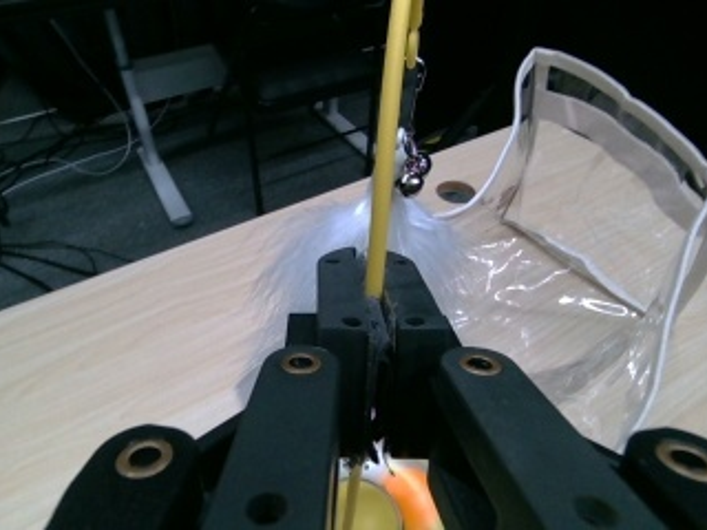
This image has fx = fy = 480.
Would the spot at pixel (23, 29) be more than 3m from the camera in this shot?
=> no
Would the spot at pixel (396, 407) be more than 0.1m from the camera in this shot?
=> no
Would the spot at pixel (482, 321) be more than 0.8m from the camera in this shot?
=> no
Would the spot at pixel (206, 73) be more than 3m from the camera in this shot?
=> no
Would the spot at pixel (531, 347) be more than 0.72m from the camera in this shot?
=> no
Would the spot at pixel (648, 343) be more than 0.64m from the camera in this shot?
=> no
